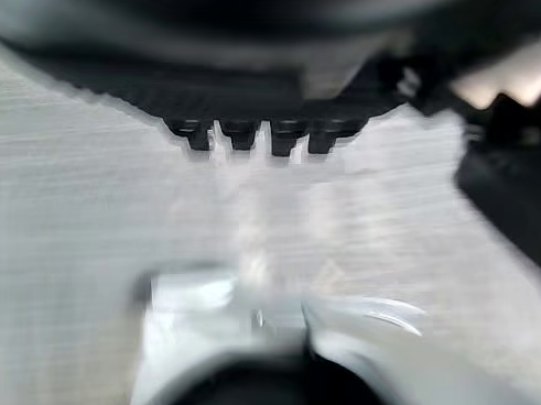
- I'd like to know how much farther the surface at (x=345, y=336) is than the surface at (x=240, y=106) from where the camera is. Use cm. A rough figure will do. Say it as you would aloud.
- nine centimetres
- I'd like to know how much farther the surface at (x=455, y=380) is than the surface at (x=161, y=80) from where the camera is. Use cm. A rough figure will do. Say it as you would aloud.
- four centimetres
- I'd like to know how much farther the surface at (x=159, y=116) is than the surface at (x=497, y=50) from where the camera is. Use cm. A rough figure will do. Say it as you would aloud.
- three centimetres
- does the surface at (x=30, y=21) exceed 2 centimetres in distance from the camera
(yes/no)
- yes
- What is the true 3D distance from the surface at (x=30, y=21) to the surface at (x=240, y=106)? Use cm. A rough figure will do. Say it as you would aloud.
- three centimetres
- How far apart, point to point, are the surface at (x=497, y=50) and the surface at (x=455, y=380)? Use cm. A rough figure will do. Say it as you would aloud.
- eight centimetres
